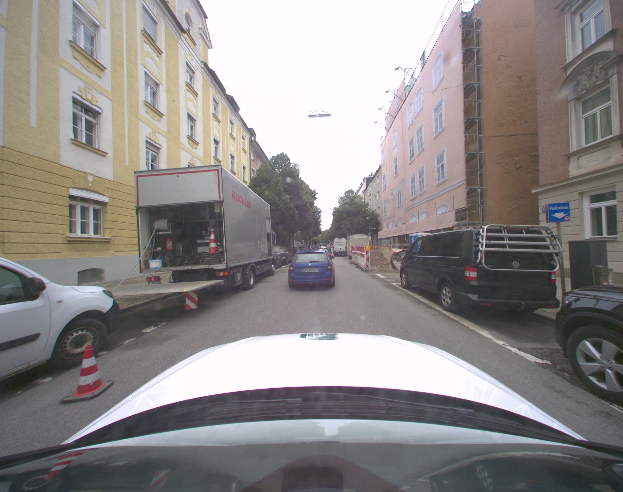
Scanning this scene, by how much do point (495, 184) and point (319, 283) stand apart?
12.7 m

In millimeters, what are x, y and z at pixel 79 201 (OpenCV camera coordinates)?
(-9663, -1744, 9516)

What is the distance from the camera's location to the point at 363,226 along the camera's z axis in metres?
39.9

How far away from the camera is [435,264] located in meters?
5.88

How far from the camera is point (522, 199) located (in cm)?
1346

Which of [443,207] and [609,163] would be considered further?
[443,207]

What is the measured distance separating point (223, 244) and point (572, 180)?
12.8m

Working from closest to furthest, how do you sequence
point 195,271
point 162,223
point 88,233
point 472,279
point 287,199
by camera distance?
point 472,279
point 162,223
point 195,271
point 88,233
point 287,199

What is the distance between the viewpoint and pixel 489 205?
1361 centimetres

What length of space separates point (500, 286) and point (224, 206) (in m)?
6.94

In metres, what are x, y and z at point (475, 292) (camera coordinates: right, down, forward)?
(3.23, 0.96, 4.73)

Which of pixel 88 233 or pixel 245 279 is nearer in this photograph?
pixel 245 279

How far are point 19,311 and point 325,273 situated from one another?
21.3 feet

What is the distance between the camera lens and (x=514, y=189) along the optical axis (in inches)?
531

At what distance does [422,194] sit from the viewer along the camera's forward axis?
63.9 feet

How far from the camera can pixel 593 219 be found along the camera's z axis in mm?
9385

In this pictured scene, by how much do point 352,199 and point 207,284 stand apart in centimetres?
3684

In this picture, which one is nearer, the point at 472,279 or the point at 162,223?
the point at 472,279

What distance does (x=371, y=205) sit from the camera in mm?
46864

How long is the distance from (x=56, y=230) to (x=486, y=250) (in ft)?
43.9

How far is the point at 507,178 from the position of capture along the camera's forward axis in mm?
13550

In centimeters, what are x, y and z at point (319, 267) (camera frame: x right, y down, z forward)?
(11, 76, 797)

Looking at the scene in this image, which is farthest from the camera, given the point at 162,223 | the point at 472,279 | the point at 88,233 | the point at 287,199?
the point at 287,199
